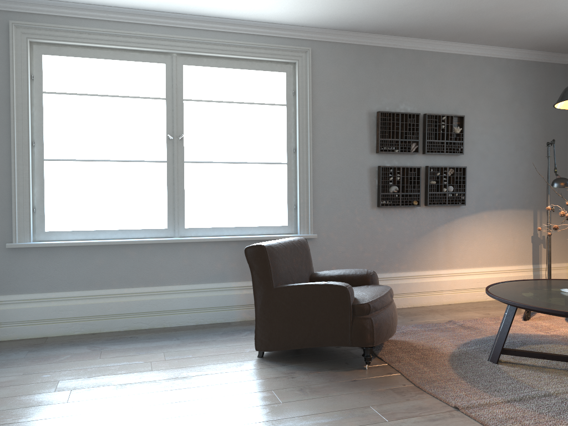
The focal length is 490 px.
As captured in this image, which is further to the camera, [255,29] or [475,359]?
[255,29]

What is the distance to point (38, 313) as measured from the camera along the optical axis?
4.01 metres

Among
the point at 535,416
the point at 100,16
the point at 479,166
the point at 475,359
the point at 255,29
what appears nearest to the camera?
the point at 535,416

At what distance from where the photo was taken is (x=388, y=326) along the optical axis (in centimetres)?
327

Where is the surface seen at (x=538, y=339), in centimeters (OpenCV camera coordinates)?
(192, 98, 370)

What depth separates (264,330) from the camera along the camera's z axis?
336 cm

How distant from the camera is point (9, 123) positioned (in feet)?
13.0

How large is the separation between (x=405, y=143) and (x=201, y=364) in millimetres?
3030

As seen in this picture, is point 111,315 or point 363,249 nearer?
point 111,315

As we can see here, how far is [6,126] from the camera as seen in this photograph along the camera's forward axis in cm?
397

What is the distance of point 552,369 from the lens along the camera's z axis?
3082mm

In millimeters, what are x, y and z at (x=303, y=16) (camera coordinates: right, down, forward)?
(176, -1723, 4394)

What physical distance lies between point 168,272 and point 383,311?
2.01m

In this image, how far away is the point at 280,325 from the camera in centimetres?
331

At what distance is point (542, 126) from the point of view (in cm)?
558

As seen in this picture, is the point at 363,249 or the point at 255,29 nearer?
the point at 255,29

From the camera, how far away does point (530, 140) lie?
553cm

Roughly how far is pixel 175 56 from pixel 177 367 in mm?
2684

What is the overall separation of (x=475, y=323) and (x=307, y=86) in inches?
103

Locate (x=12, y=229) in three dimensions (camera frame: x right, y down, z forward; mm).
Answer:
(-2200, 158, 3985)

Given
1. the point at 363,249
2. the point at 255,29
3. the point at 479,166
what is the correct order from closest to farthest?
the point at 255,29 → the point at 363,249 → the point at 479,166

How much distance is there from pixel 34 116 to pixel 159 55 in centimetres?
117

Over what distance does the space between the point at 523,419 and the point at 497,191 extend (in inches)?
136
